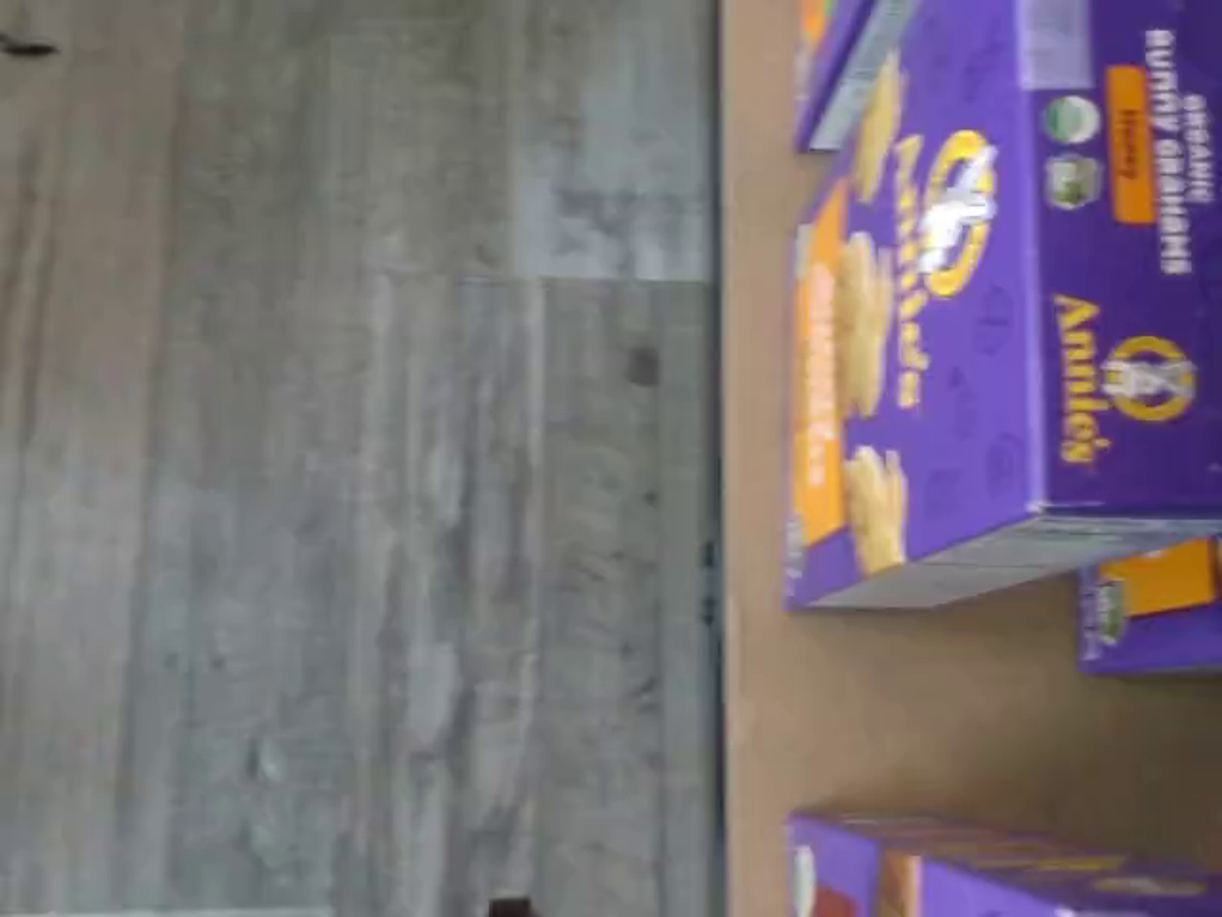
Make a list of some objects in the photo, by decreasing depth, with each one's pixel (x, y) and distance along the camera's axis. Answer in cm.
1. purple cracker box: [844, 44]; 36.6 cm
2. purple cracker box: [1158, 612]; 35.1 cm
3. purple cracker box: [844, 866]; 31.1 cm
4. purple cracker box: [1007, 323]; 21.9 cm

